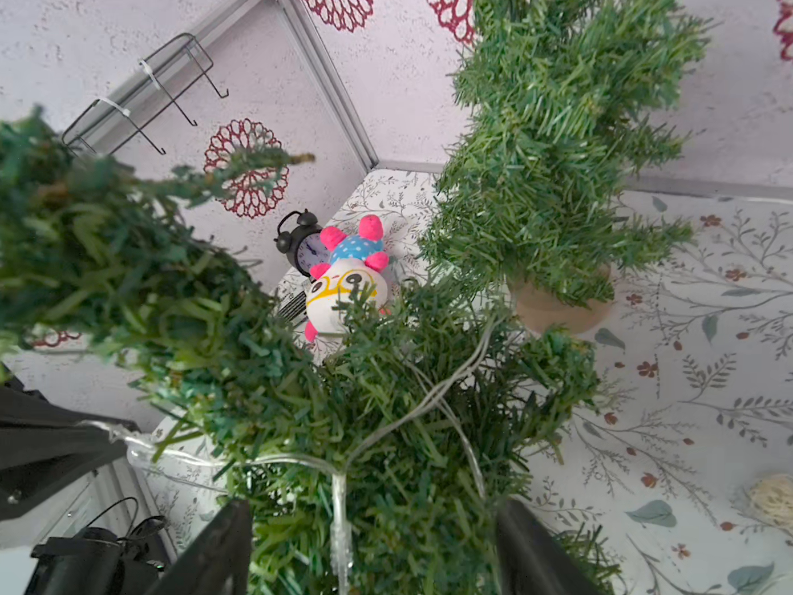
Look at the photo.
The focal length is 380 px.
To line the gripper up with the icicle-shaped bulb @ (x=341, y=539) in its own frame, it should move 0.4 in left and 1.2 in down.
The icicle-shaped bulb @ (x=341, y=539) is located 1.4 in from the end effector's fingertips.
